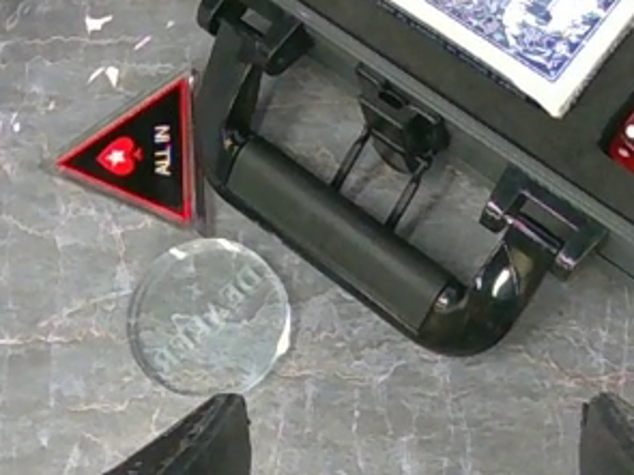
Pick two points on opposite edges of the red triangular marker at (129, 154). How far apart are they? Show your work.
True size ≈ 5.2 cm
Edges: (56, 161), (191, 150)
Apparent size = √((191 - 56)² + (161 - 150)²) = 135 px
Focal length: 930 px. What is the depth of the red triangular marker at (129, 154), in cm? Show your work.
Distance = focal length × true size / apparent size = 930 × 5.2 / 135 = 35.8 cm
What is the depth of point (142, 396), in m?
0.33
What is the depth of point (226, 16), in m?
0.32
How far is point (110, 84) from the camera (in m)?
0.36
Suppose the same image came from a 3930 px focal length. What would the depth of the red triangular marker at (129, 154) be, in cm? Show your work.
Distance = focal length × true size / apparent size = 3930 × 5.2 / 135 = 151.4 cm
